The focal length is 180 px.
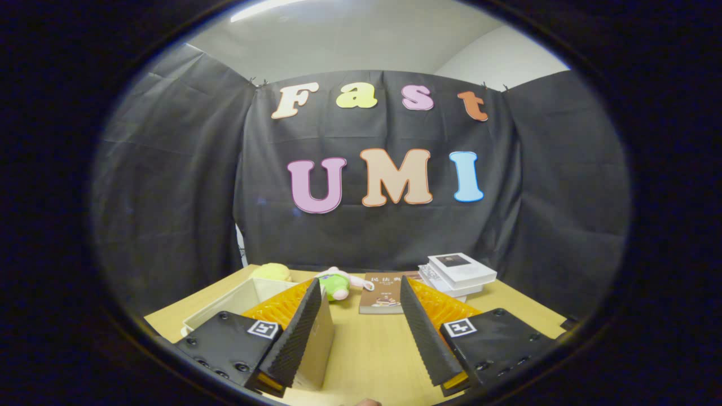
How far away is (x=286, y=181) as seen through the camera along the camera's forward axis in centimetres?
92.0

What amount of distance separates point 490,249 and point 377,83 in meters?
1.323

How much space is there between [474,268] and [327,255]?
27.71 inches

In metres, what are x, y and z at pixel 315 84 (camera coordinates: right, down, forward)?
(-0.321, -0.926, 0.888)

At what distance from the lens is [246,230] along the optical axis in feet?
2.939

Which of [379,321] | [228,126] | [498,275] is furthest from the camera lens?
[498,275]

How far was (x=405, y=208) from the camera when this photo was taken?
91.8cm

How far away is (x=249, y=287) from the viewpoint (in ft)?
1.092

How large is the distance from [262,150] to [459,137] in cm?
114.8

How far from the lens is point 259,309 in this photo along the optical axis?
0.082 m

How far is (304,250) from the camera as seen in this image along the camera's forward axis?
0.933 metres

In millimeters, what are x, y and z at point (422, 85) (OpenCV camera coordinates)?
(366, -909, 873)

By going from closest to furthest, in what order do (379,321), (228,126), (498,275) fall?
(379,321) < (228,126) < (498,275)

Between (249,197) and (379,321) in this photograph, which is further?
(249,197)

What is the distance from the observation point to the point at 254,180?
0.900 metres

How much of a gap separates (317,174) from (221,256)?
74.8 centimetres

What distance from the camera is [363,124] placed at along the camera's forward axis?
2.933 ft

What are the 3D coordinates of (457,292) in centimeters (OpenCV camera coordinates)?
(28.7, 29.2, 46.8)

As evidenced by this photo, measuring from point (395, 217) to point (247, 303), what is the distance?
0.772m

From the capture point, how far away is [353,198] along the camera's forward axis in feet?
3.011

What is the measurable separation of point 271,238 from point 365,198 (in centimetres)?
57.8

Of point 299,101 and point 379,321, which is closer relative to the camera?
point 379,321
